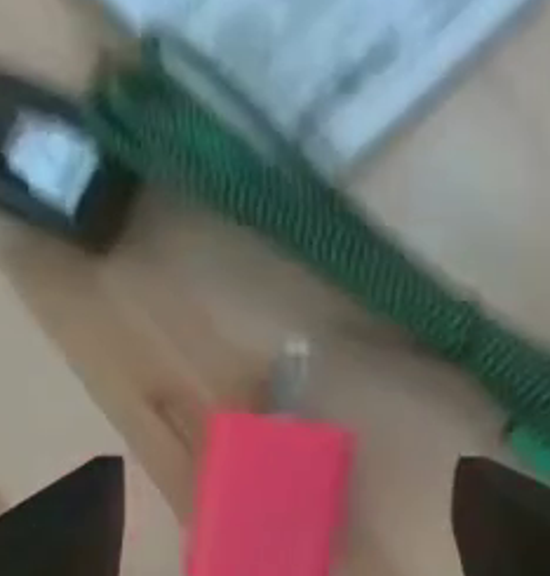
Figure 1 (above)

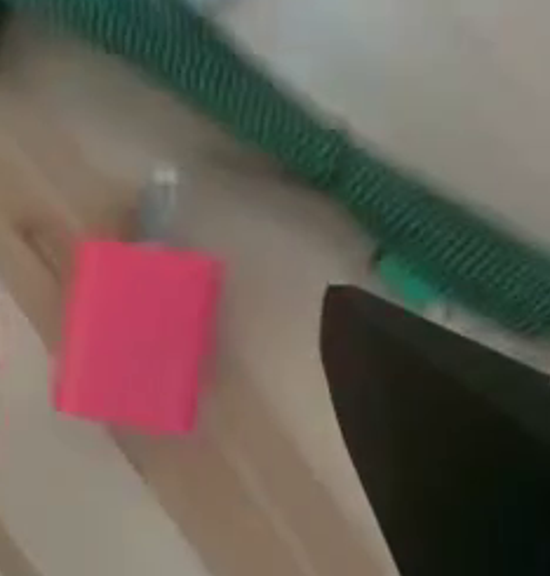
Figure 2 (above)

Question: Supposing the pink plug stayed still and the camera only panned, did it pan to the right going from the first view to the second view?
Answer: Yes.

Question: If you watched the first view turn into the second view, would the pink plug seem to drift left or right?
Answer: Left.

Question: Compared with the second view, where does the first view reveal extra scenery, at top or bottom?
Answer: Top.

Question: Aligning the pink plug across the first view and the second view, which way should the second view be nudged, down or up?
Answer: Down.

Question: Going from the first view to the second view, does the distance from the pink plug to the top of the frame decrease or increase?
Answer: Decrease.

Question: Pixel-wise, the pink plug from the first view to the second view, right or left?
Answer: Left.

